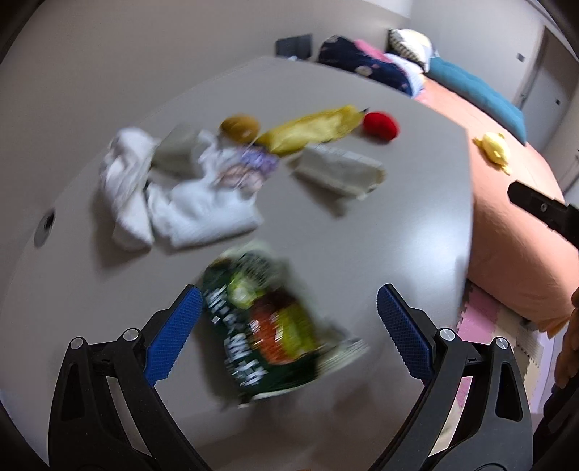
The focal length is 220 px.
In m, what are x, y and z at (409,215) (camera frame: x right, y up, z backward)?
(0.112, 0.015, -0.192)

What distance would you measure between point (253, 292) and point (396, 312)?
8.0 centimetres

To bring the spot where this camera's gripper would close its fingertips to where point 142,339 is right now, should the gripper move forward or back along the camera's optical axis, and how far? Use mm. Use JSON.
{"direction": "back", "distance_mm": 69}

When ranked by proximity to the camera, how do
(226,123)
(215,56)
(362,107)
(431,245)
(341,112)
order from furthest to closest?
(215,56), (362,107), (341,112), (226,123), (431,245)

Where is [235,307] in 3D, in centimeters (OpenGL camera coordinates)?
(-3.3, -4.4, -12.2)

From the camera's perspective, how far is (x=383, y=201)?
0.198 metres

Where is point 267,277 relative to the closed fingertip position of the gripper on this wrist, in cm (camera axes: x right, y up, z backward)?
(-1.4, 0.8, 0.0)

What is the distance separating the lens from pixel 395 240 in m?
0.178

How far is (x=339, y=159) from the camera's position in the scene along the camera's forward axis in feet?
0.610

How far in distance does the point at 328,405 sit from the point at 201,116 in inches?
13.87

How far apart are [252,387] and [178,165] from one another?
18.0cm

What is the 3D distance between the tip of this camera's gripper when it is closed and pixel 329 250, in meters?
0.055

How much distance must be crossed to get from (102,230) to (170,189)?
92 mm

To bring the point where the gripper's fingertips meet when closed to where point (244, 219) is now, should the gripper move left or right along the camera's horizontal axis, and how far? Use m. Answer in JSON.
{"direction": "left", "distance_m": 0.036}

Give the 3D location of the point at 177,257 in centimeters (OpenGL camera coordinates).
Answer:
(-9.1, -2.1, -16.2)

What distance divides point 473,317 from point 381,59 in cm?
122.2

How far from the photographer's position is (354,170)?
179 mm

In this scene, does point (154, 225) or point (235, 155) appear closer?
point (154, 225)

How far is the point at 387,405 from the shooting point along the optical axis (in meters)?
0.111

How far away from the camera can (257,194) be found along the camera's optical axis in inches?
7.72

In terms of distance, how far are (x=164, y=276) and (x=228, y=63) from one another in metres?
0.451

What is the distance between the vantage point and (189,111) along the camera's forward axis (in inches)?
10.95

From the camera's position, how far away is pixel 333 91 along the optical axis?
31.8 centimetres

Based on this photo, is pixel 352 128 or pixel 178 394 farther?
pixel 352 128

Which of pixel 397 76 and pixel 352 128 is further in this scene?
pixel 397 76

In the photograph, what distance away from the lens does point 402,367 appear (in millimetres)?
126

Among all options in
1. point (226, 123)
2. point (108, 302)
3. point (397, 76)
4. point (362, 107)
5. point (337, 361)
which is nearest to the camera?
point (337, 361)
